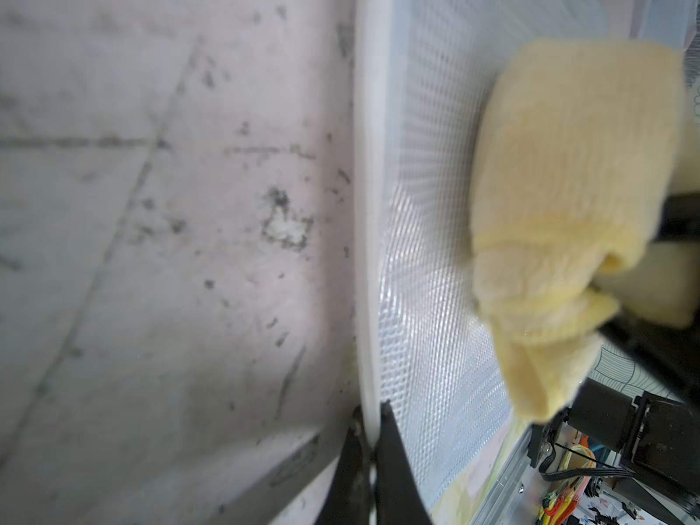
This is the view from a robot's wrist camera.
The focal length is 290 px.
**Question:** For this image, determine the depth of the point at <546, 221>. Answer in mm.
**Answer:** 64 mm

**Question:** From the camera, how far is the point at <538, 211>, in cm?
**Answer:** 6.5 cm

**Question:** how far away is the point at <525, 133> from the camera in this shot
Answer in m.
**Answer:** 0.066 m

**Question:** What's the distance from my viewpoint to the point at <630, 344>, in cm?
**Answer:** 8.5 cm

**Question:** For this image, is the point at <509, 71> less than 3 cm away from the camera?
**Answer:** No

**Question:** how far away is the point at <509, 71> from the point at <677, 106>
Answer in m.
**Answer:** 0.036 m

